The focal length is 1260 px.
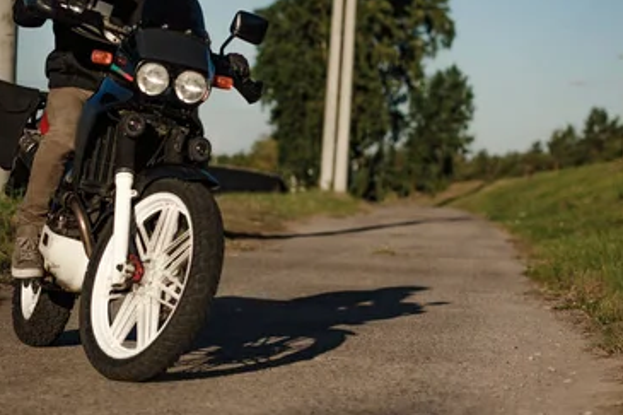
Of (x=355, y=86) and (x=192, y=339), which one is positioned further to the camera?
(x=355, y=86)

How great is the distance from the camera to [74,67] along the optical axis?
5472 mm

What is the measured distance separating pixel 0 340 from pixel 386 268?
5932 mm

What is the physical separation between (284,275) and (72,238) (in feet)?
16.1

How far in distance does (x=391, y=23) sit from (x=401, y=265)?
40656 mm

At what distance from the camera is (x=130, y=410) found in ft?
13.6

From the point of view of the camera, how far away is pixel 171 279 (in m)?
4.74

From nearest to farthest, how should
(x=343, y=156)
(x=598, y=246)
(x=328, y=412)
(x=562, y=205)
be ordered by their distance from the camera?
(x=328, y=412)
(x=598, y=246)
(x=562, y=205)
(x=343, y=156)

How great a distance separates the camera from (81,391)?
14.6 feet

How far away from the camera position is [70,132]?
5363mm

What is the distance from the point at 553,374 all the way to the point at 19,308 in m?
2.41

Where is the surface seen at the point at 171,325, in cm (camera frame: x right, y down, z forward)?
(-50, 42, 447)

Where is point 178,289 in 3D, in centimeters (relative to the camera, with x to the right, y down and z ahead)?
(-50, 31, 472)

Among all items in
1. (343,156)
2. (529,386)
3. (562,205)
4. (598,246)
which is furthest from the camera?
(343,156)

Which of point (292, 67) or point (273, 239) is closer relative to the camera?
point (273, 239)

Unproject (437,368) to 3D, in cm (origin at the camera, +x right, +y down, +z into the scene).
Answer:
(54, 69, 547)

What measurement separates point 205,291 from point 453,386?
115cm

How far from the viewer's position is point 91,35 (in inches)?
203

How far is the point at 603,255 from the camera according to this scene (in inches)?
433

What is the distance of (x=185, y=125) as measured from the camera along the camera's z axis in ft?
16.1

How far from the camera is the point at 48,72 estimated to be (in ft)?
18.3

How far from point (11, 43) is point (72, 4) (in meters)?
6.55

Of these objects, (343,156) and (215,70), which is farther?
(343,156)
